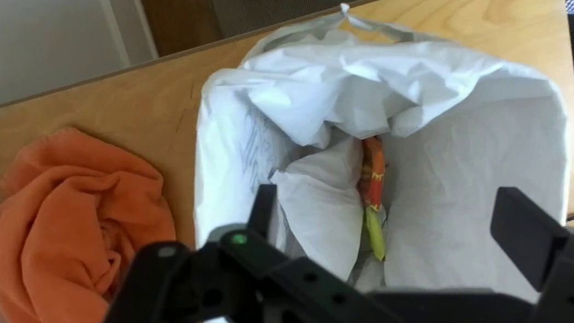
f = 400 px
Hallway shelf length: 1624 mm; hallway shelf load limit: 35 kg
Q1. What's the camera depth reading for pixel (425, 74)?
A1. Approx. 0.201 metres.

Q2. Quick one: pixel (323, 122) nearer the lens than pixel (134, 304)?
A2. No.

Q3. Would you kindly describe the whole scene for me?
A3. A container lined with a white bag stands on a light wooden surface, seen from above. Inside it are a crumpled white piece and a narrow item coloured red, orange and yellow-green. A crumpled orange cloth lies to the left, and black gripper parts reach in from the bottom and right.

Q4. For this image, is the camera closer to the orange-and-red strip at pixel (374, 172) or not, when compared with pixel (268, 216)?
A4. No.

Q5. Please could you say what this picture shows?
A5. It shows a view from above into a white-lined container on a wooden surface, with a crumpled orange cloth beside it and parts of a black gripper in the foreground.

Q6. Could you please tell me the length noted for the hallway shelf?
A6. 1624 mm

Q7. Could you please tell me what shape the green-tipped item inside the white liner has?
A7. Long, thin and slightly curved

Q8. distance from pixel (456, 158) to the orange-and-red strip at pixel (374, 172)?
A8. Approx. 0.080 metres.

